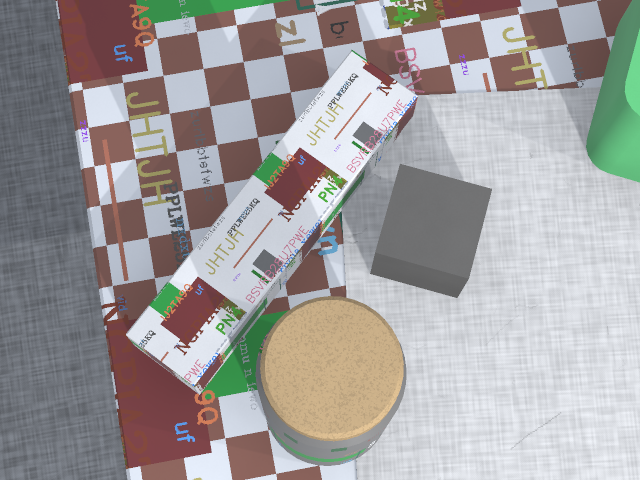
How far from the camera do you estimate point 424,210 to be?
627 mm

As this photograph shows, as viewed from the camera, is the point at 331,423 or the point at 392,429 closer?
the point at 331,423

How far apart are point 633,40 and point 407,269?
6.38 inches

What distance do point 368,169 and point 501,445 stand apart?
16.2 cm

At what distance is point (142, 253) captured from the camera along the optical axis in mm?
671

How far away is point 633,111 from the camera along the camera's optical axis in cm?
60.3

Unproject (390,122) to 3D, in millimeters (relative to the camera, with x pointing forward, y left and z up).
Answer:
(651, -37, 62)

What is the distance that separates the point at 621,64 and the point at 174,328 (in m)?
0.267

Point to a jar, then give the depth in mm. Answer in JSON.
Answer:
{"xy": [330, 379], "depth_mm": 520}

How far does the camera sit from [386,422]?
53.5cm

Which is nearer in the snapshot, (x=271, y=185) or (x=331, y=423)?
(x=331, y=423)

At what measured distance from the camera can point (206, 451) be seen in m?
0.645

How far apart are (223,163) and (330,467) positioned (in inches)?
6.93

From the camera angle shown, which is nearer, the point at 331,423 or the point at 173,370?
the point at 331,423

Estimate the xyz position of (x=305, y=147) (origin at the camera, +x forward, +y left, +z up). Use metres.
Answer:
(0.647, 0.008, 0.049)

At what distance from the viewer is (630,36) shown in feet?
2.091

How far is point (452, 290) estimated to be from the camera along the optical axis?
65.2 cm

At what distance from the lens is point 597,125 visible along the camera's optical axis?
2.174ft
